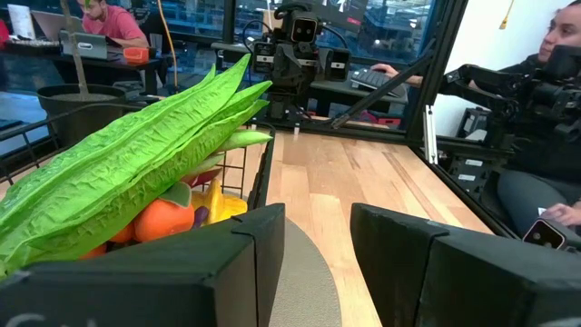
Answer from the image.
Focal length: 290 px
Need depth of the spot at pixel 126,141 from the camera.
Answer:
From the viewpoint of this photo, the spot at pixel 126,141 is 8.2 in away.
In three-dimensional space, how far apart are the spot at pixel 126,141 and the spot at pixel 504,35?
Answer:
Between the spot at pixel 126,141 and the spot at pixel 504,35, the distance is 166.6 in.
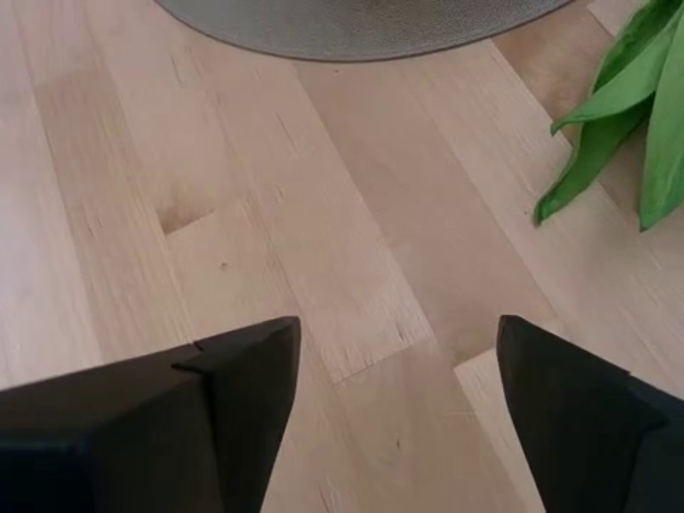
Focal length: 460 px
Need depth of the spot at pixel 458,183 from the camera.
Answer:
From the viewpoint of this photo, the spot at pixel 458,183 is 8.2 in away.
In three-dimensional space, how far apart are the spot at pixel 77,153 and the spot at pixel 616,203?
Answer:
Between the spot at pixel 77,153 and the spot at pixel 616,203, the distance is 10.5 in.
